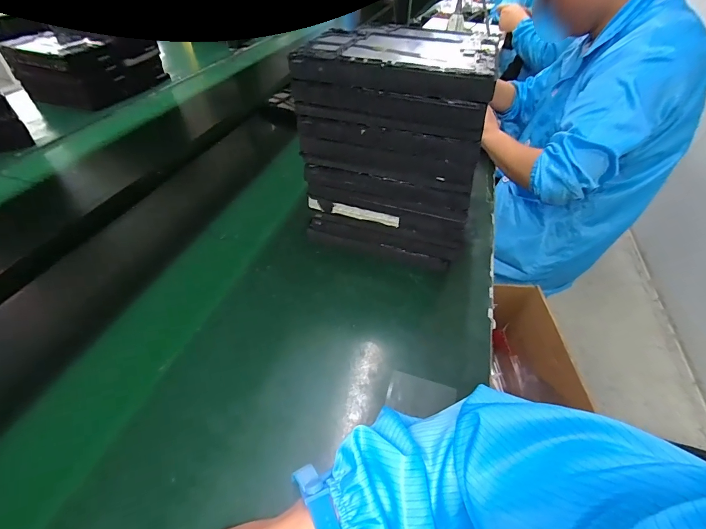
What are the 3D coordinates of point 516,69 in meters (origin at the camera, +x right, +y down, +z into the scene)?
(0.687, -0.818, 1.401)

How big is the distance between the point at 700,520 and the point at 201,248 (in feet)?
1.984

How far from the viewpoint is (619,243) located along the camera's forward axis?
1.631 m

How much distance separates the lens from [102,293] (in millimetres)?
665

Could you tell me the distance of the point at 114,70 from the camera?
0.957 m

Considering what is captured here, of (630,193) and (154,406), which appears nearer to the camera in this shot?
(154,406)

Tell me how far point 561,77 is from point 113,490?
1.133 metres

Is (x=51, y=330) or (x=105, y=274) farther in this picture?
(x=105, y=274)

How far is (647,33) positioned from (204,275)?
0.891 meters

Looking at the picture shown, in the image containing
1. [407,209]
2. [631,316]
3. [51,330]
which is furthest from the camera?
[631,316]

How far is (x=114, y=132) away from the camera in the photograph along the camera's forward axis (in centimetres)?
95.7

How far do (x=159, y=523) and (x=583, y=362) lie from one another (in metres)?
1.351

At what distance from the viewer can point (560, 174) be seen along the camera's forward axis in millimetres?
641

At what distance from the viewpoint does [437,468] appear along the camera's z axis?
29.5 cm

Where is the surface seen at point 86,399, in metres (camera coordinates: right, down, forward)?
(-0.309, 0.157, 0.388)

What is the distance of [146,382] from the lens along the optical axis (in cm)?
40.3

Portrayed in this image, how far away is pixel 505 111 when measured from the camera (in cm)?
105.6

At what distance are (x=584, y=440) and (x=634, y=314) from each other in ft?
4.678

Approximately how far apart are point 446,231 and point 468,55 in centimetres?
22.6

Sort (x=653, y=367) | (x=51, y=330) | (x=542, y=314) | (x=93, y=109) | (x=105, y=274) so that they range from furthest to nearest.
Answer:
1. (x=653, y=367)
2. (x=93, y=109)
3. (x=542, y=314)
4. (x=105, y=274)
5. (x=51, y=330)

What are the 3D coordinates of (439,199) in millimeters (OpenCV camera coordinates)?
(121, -91, 469)

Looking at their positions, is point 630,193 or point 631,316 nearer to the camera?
point 630,193

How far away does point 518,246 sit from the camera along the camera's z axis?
845 mm
